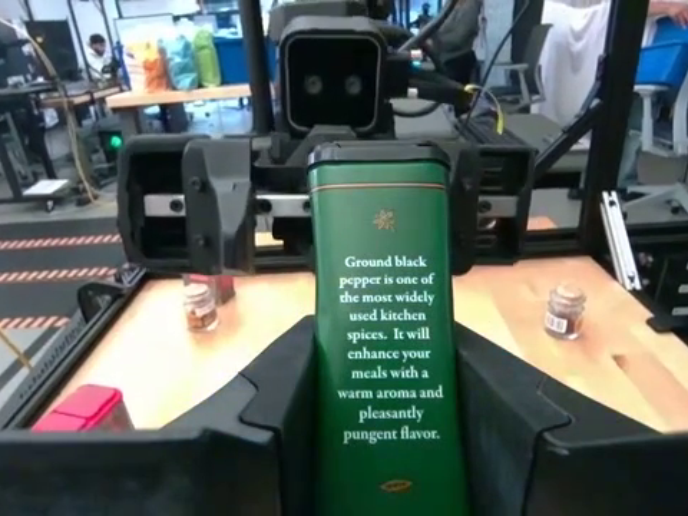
Pick the farther one: the point at (x=334, y=495) or the point at (x=523, y=159).
a: the point at (x=523, y=159)
b: the point at (x=334, y=495)
a: the point at (x=523, y=159)
Okay, the point at (x=541, y=297) versus the point at (x=645, y=455): which one's closer to the camera?
a: the point at (x=541, y=297)
b: the point at (x=645, y=455)
b: the point at (x=645, y=455)
How far is the point at (x=103, y=274) from me, looking through this camera?
a: 101.1 cm
b: 269.8 cm
c: 165.2 cm
d: 61.9 cm
b: 269.8 cm
Which has the larger depth value, the point at (x=68, y=232) or the point at (x=35, y=410)?
a: the point at (x=68, y=232)
b: the point at (x=35, y=410)
a: the point at (x=68, y=232)
The point at (x=103, y=274) from the point at (x=35, y=410), distance?
a: 358.6 cm
b: 246.8 cm
c: 169.8 cm
b: 246.8 cm
